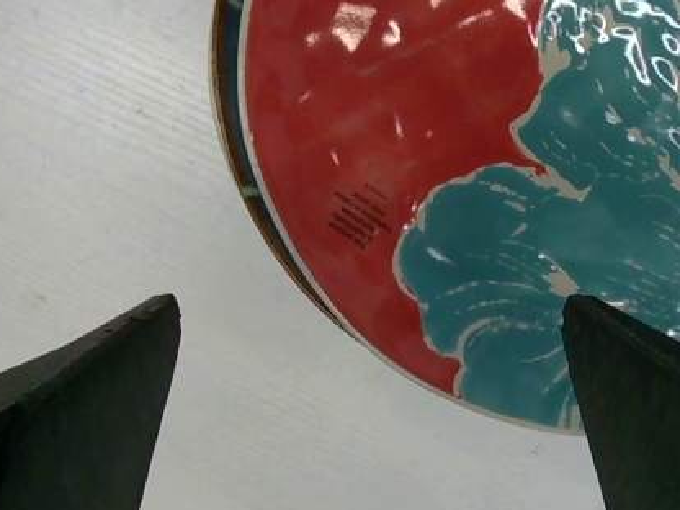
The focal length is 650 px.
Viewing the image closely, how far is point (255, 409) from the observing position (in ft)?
0.972

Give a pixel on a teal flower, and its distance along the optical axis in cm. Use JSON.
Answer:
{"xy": [581, 126], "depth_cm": 18.6}

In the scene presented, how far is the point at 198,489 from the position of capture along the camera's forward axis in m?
0.319

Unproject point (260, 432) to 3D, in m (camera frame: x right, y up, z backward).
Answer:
(-0.036, -0.080, -0.300)

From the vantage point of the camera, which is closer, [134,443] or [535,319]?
[134,443]

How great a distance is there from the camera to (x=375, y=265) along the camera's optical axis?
20.7 centimetres

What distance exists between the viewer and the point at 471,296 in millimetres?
206

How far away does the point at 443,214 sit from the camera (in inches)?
7.97

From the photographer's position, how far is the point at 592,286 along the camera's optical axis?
0.199m

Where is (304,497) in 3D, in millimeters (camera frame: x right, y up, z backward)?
(-16, -112, -307)

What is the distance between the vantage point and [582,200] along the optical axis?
192mm

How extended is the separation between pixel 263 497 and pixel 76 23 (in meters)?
0.225

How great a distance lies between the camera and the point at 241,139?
200 millimetres

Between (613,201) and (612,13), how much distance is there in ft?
0.180

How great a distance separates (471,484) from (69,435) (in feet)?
0.728

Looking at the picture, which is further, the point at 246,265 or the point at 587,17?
the point at 246,265

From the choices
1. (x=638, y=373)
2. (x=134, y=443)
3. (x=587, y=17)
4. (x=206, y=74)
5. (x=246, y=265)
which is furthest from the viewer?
(x=246, y=265)

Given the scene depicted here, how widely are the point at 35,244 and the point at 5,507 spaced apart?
0.231m
